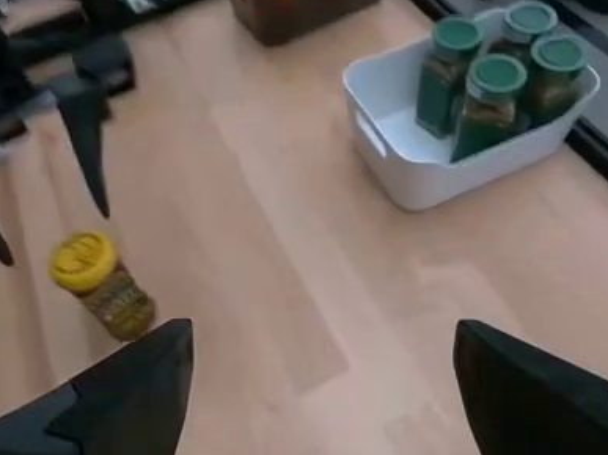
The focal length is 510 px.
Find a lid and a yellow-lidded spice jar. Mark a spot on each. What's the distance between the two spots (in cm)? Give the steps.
Lid: at (558, 54), depth ~ 41.4 cm
Yellow-lidded spice jar: at (90, 272), depth ~ 36.3 cm
Offset across the image ~ 40.5 cm
Depth offset = 41.4 - 36.3 = 5.1 cm
Total distance = sqrt(offset across the image**2 + depth offset**2) = sqrt(40.5**2 + 5.1**2) = 40.8 cm
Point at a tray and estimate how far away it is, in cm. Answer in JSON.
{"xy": [379, 138], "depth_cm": 44.7}
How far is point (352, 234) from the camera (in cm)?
48.0
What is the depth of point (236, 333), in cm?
44.2
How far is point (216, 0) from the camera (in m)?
0.713
